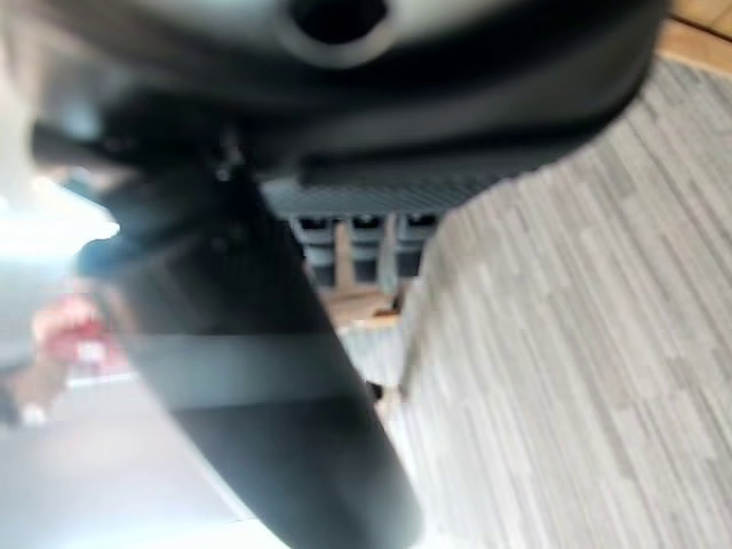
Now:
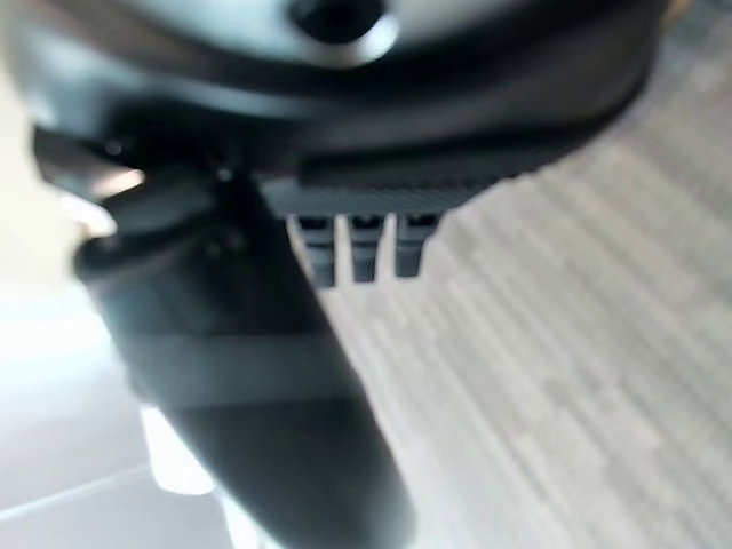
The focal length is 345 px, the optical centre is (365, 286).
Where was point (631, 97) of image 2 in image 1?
on the gripper
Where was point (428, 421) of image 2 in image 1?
[518, 373]
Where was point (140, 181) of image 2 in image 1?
moved
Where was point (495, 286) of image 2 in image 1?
[637, 249]
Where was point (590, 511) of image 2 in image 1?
[680, 496]
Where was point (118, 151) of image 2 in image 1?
on the gripper
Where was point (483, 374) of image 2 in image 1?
[594, 340]
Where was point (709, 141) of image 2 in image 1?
out of view
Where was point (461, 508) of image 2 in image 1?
[534, 459]
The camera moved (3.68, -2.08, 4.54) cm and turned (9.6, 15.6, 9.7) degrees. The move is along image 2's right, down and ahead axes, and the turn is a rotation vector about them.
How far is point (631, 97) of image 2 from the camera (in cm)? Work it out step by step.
In image 1: it moves with the camera, so can't triangulate
Depth ≈ 5.7 cm
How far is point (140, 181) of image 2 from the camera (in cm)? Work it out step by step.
In image 1: it moved, so can't triangulate
Depth ≈ 5.3 cm
